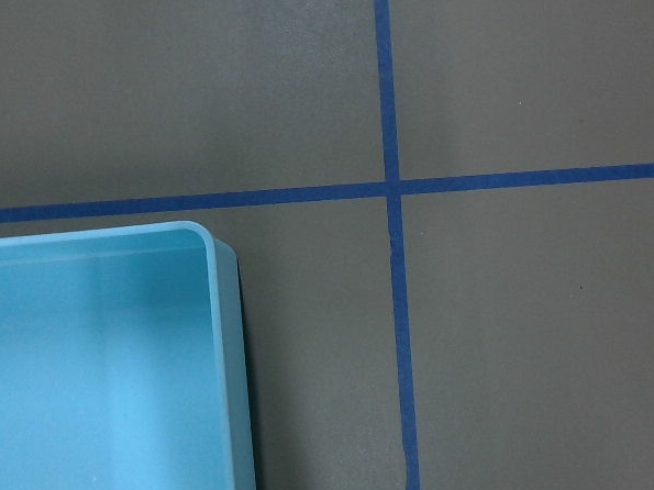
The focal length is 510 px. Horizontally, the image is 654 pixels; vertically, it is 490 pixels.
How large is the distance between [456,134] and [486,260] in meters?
0.09

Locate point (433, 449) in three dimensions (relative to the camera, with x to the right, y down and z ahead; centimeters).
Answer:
(7.5, 14.5, 35.6)

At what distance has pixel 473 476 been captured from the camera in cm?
35.6

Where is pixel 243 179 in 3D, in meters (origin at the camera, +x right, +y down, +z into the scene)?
(-0.059, -0.046, 0.359)

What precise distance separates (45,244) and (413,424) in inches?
10.22

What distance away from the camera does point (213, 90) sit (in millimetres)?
359

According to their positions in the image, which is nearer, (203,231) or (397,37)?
(203,231)

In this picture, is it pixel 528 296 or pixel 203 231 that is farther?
pixel 528 296

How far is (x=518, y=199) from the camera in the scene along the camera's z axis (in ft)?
1.17

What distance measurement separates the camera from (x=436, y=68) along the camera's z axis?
35.7 centimetres

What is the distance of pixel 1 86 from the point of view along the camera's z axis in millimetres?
362

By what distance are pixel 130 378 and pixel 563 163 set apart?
1.117ft

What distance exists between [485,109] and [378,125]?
7.6 centimetres

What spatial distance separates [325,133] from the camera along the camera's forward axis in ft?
1.18

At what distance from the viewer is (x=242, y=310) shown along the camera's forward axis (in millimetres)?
359

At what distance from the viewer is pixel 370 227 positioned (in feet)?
1.17

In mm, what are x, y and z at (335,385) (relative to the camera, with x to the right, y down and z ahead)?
(6, 99, 358)

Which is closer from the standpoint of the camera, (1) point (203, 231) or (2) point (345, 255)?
(1) point (203, 231)

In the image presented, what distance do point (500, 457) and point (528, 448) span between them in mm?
20

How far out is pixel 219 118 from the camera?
359mm

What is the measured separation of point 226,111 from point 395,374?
22.0 centimetres
